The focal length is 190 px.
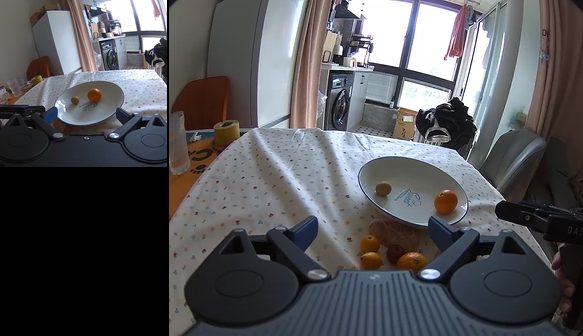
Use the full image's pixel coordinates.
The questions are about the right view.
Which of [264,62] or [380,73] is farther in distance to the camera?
[380,73]

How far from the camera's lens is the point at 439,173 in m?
0.408

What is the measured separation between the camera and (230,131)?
40.7 centimetres

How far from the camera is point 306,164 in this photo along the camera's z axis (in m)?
0.403

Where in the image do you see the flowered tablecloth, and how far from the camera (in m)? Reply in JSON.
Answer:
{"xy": [267, 180], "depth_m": 0.327}

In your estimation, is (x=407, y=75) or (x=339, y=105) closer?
(x=339, y=105)

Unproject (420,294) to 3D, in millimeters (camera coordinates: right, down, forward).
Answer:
(14, 37, 49)

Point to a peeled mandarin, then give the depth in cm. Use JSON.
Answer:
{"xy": [394, 232], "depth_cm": 26.6}

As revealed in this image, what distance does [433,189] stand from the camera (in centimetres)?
39.2

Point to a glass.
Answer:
[177, 144]

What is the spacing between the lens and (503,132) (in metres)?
1.190

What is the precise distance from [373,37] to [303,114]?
215.1cm

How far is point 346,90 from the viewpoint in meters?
1.968

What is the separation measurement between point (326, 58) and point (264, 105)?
979 millimetres

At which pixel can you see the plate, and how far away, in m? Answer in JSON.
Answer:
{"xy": [427, 168], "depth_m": 0.419}

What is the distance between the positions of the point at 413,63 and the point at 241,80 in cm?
244.3

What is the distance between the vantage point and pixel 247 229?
227 mm

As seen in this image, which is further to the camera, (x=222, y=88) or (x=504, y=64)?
(x=504, y=64)

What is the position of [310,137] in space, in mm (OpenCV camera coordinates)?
(-185, -101, 533)

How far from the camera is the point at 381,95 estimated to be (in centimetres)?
287.3

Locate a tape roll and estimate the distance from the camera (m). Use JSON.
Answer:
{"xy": [226, 130], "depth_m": 0.398}

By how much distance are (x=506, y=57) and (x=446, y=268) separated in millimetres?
1528

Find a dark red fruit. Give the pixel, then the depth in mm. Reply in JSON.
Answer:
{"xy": [395, 254], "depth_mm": 234}
